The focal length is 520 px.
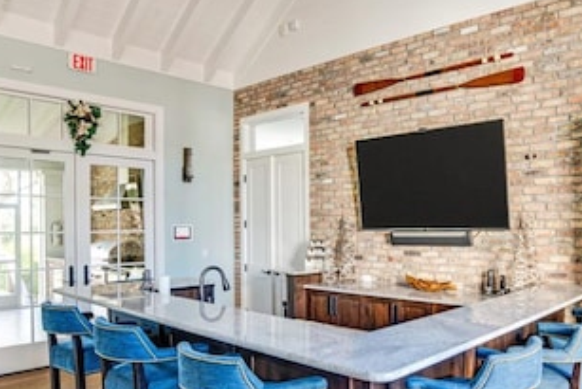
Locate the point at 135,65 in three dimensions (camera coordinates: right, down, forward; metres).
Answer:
(-1.67, -1.41, 6.31)

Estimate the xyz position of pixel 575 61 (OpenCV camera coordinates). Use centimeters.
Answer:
(219, -102, 379)

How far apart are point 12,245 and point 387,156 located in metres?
3.74

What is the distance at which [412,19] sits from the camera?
4.99 metres

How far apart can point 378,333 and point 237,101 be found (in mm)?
5243

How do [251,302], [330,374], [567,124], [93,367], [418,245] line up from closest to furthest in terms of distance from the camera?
1. [330,374]
2. [93,367]
3. [567,124]
4. [418,245]
5. [251,302]

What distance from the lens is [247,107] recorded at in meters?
6.89

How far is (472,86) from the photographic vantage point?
4.42 m

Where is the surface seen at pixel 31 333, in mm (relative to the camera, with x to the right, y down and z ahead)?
(-2542, 1413, 5531)

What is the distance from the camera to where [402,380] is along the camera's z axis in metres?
2.06

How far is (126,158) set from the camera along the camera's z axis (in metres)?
6.20

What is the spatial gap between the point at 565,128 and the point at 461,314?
6.61 ft

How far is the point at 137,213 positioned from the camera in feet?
20.6

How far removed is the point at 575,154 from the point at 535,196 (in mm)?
444

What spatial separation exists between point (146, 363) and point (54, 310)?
0.86 meters

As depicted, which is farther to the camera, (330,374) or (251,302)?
(251,302)

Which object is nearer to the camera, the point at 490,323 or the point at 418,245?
the point at 490,323

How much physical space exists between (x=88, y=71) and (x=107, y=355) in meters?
4.19

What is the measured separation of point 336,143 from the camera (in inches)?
222

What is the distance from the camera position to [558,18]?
12.8ft

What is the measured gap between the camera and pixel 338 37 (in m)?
5.72

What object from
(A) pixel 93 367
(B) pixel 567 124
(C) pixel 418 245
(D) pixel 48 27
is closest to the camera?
(A) pixel 93 367

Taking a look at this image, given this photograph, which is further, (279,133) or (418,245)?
(279,133)
